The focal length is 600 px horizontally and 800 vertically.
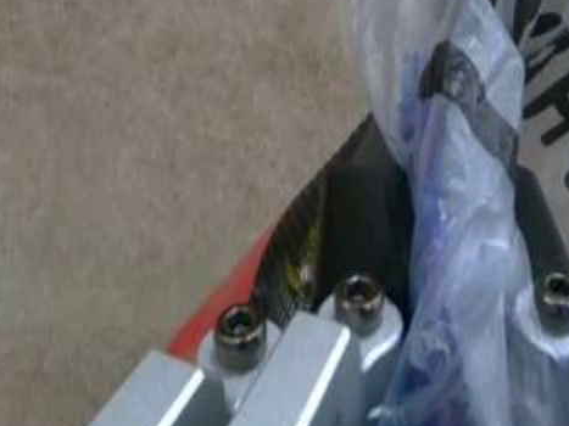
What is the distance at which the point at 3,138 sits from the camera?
0.519 meters

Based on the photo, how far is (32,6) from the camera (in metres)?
0.581

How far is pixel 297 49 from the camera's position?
0.629 metres

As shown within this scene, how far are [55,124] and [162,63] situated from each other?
0.106 m

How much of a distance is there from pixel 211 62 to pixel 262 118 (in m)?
0.068

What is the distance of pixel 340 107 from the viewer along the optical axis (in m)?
0.608

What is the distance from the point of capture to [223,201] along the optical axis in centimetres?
53.6

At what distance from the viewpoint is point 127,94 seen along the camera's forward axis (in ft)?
1.842

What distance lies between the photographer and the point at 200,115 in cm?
56.7

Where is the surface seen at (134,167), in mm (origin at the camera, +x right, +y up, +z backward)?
(-127, 31, -532)

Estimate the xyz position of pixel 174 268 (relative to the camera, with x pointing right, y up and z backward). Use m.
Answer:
(-0.086, -0.033, -0.502)

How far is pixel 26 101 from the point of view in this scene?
537 millimetres

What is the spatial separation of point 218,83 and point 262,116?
5.0 centimetres

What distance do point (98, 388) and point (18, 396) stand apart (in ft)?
0.165

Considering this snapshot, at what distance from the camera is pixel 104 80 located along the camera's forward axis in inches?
22.15

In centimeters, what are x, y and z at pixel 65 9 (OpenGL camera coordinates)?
(-20.6, 14.7, -58.7)
